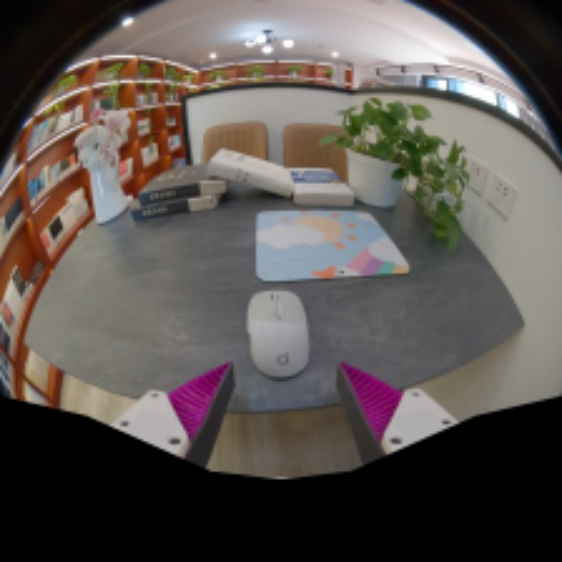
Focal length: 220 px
nearer of the small pale mouse and the potted plant at [385, 151]: the small pale mouse
the small pale mouse width, estimated: 58 millimetres
